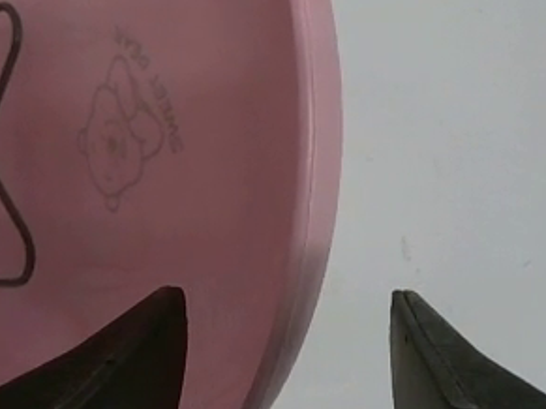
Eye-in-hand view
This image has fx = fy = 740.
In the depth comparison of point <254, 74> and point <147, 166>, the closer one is point <254, 74>.
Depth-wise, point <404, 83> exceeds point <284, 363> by 28.0 cm.
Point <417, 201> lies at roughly 43.0 cm from the camera.
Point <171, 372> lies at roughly 13.2 cm from the camera.
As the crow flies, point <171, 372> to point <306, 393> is 25.7 cm.
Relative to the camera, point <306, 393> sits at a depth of 37.8 cm.
